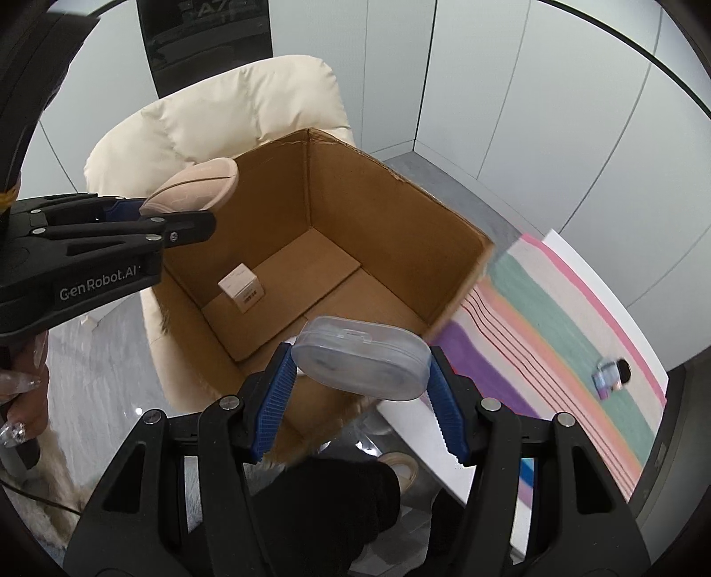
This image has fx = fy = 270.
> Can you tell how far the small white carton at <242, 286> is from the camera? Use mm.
381 millimetres.
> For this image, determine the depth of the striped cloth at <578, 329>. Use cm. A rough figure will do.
38 centimetres.
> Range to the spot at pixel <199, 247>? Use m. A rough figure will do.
0.34 metres.
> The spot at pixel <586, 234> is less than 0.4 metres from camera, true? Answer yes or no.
No.
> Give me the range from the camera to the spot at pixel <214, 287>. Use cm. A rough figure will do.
42 centimetres.
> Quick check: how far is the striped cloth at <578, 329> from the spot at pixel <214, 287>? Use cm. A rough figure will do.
65 centimetres.
